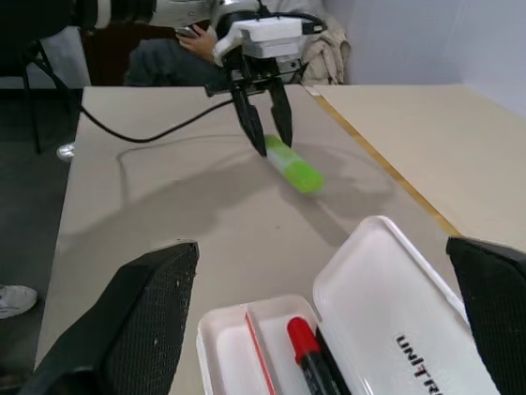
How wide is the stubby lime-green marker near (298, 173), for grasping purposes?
Something like 26 millimetres.

